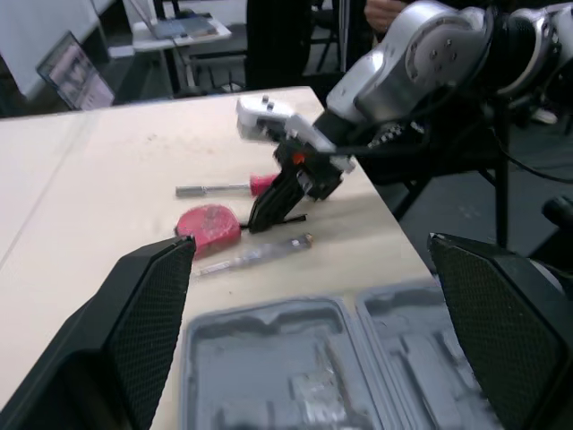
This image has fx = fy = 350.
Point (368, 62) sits 28.9 cm from the camera.
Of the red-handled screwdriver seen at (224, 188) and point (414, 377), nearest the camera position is point (414, 377).
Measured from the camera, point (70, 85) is 93.1 cm away.
